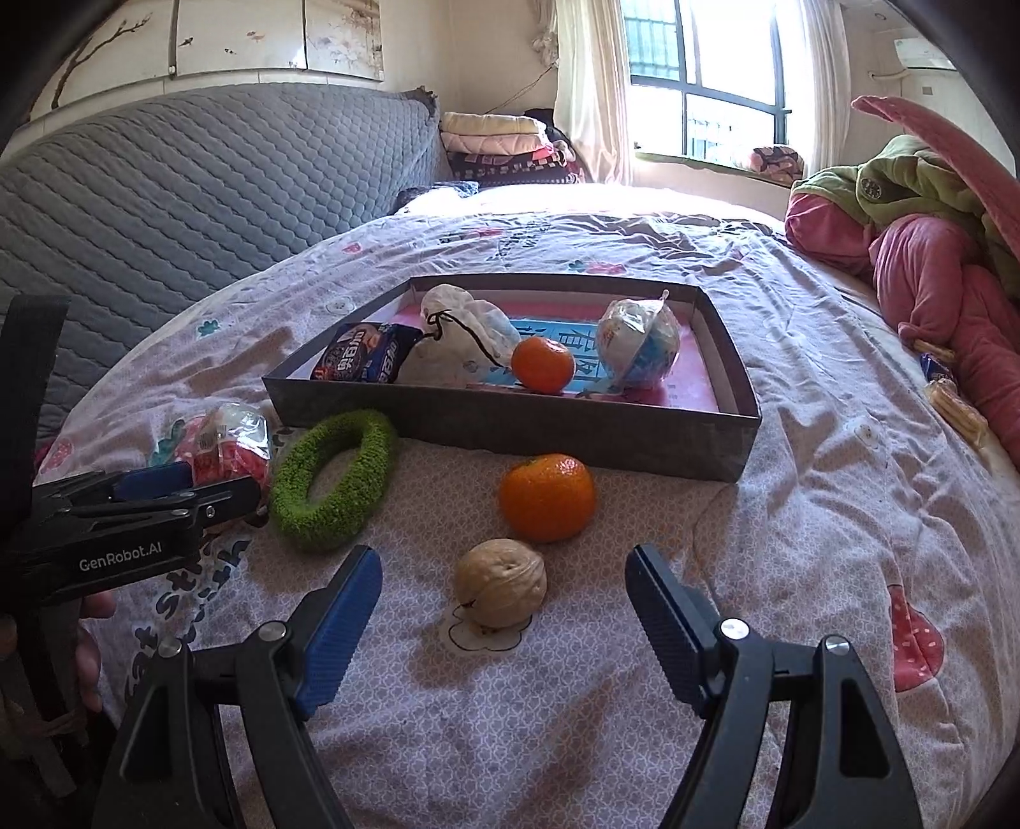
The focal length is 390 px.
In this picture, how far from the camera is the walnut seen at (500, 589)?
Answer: 12.7 cm.
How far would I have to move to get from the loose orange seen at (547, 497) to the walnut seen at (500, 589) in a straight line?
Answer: 4.0 cm.
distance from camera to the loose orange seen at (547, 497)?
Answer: 14.9 cm.
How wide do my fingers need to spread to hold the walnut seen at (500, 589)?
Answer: 3.4 cm.
